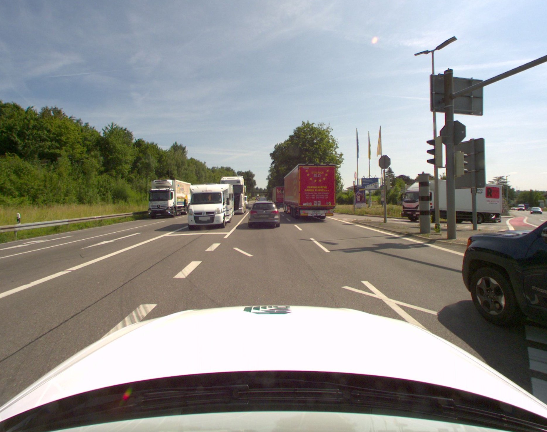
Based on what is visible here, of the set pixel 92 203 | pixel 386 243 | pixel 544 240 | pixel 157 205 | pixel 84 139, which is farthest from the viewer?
pixel 84 139

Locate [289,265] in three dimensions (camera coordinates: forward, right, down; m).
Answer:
(6.67, 0.35, 1.13)

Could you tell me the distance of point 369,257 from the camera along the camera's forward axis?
7.81 meters

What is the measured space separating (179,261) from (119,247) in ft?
14.5

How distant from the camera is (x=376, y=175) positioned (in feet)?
137

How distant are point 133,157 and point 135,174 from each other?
10797 millimetres

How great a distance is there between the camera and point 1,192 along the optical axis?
29.4 m

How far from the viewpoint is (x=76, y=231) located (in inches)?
706

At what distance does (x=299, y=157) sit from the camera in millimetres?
57886

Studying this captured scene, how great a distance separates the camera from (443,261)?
23.8 feet

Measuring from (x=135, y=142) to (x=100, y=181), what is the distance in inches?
1002

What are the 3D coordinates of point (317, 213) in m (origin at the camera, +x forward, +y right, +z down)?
(19.78, 3.05, -0.23)

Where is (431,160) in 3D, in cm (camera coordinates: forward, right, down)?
(1095, 598, -210)

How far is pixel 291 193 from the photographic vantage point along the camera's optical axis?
25417mm

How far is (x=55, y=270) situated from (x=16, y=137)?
134ft

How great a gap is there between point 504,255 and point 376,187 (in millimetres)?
39298

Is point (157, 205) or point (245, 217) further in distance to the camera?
point (157, 205)

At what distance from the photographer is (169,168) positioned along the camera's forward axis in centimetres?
7003

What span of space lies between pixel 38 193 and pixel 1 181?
11.2 feet

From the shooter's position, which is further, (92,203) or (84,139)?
(84,139)

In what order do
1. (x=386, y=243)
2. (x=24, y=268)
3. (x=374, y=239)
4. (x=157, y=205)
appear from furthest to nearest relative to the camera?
1. (x=157, y=205)
2. (x=374, y=239)
3. (x=386, y=243)
4. (x=24, y=268)

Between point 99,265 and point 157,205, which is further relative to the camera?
point 157,205

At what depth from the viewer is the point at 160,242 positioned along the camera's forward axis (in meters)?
11.1
